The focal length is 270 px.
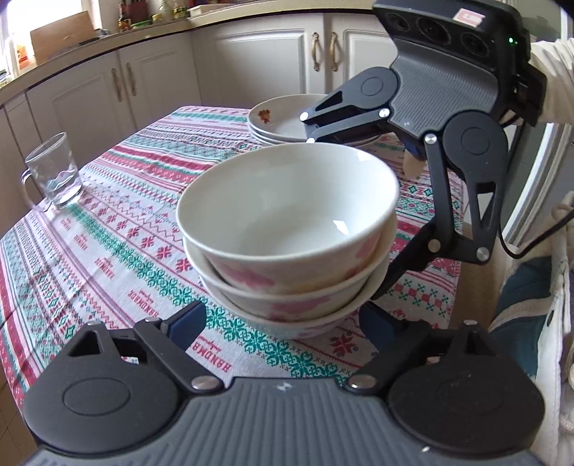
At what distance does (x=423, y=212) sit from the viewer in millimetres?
240

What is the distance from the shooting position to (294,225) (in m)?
0.174

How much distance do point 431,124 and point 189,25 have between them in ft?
3.889

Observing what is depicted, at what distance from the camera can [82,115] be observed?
66.1 centimetres

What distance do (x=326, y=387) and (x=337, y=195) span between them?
0.129 metres

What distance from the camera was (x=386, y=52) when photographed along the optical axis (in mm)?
624

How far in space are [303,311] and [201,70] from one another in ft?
4.139

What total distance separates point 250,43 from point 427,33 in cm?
97.2

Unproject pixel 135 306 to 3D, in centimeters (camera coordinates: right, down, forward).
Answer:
(-12.0, 5.2, 18.7)

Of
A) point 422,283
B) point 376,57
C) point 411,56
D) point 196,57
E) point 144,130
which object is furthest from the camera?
point 196,57

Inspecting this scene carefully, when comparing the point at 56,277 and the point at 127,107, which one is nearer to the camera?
the point at 56,277

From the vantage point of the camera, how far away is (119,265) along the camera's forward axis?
219mm

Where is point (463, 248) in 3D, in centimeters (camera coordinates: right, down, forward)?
(9.4, 0.4, 11.8)

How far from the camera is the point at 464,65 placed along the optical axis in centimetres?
10.2

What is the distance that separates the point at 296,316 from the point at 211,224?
0.233 feet

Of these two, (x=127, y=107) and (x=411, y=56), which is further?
(x=127, y=107)

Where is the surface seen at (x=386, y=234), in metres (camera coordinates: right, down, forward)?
(0.046, -0.003, 0.114)

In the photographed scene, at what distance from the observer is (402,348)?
77 mm

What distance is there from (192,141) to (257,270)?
37.8 cm

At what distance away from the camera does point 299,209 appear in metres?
0.176

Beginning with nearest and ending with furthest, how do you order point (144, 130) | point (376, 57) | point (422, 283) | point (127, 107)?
point (422, 283), point (144, 130), point (376, 57), point (127, 107)

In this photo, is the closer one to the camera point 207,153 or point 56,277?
point 56,277

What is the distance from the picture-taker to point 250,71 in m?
0.900
